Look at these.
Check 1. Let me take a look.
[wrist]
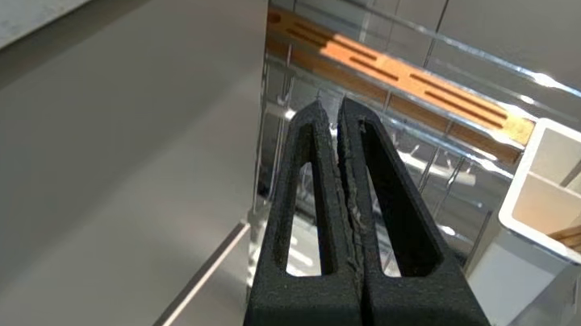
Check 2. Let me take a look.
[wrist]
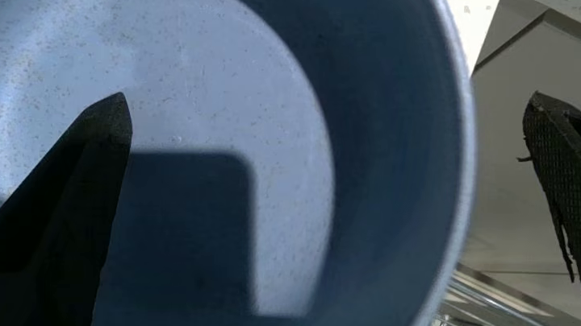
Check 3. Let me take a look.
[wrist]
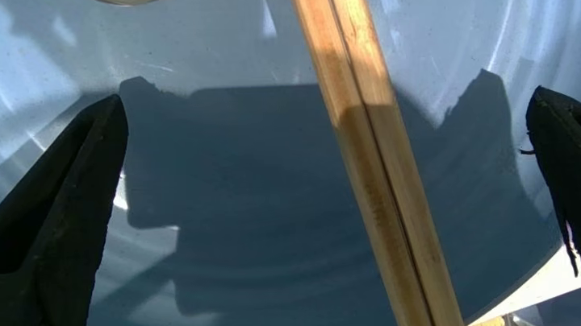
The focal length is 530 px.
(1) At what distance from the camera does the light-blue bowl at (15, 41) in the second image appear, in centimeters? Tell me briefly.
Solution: Depth: 14.1 cm.
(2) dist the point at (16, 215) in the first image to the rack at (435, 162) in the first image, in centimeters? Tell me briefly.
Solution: Estimated: 45.0 cm.
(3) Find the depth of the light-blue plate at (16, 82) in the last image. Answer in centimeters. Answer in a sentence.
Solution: The light-blue plate at (16, 82) in the last image sits about 14.0 cm away.
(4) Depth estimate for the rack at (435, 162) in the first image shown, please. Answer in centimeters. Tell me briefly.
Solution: Maybe 60.2 cm.
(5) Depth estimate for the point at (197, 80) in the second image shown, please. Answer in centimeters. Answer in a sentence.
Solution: It's about 15.2 cm away.
